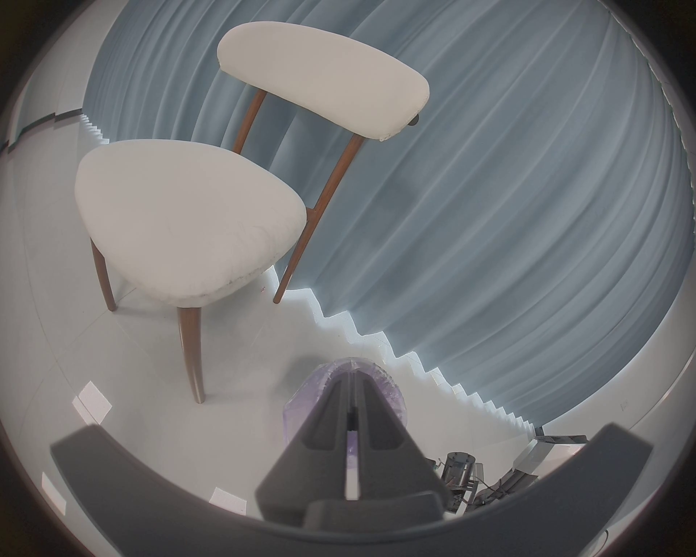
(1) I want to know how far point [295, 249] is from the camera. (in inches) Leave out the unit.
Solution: 21
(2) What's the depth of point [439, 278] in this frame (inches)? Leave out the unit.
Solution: 25
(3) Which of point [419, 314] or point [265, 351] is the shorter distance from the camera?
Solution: point [265, 351]
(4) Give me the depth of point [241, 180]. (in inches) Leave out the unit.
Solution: 11
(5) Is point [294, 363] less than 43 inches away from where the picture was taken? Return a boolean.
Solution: True
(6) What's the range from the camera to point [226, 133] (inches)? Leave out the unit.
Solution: 18
